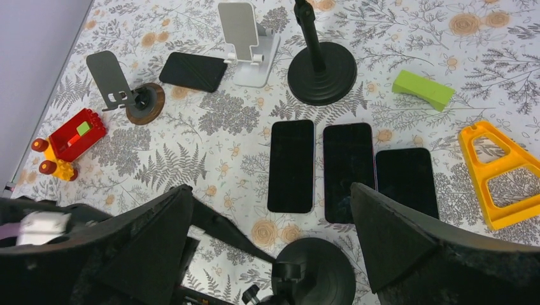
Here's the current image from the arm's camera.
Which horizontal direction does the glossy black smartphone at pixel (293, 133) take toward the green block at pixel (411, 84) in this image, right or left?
right
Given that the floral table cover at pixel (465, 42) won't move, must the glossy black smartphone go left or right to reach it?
right
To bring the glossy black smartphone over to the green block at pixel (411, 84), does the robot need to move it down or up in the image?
up
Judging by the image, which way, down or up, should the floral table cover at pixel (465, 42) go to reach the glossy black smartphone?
down
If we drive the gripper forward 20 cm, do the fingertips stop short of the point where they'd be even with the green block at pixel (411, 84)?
yep
